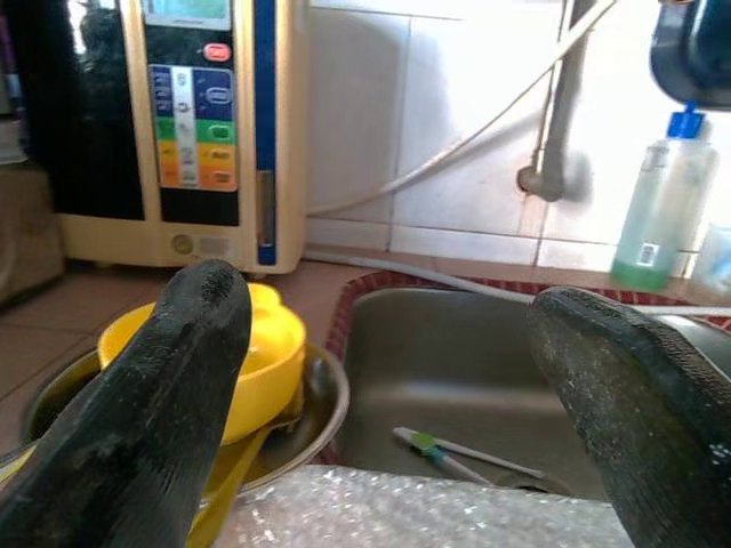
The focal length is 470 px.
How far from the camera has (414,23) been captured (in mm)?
517

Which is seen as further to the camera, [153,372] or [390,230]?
[390,230]

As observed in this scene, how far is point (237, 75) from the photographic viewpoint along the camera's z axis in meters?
0.377

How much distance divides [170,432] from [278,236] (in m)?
0.375

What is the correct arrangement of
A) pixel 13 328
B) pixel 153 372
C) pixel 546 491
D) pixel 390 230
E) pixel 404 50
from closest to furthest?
pixel 153 372, pixel 13 328, pixel 546 491, pixel 404 50, pixel 390 230

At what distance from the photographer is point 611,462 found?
0.077m

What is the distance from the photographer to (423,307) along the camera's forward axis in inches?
20.65

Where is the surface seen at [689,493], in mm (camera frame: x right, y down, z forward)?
(43, 30, 61)

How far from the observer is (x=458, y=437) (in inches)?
20.19

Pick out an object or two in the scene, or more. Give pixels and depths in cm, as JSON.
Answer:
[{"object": "metal bowl", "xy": [326, 399], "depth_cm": 27.0}]

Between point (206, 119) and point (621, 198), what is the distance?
0.492m

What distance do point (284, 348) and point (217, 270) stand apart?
7.61 inches

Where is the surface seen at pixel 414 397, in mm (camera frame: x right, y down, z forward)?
(56, 150, 545)

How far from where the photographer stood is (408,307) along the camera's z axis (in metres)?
0.522

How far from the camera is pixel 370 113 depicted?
54.6cm

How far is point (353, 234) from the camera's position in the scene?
594 mm

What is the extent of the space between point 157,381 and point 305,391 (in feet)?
0.760

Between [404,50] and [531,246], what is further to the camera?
[531,246]
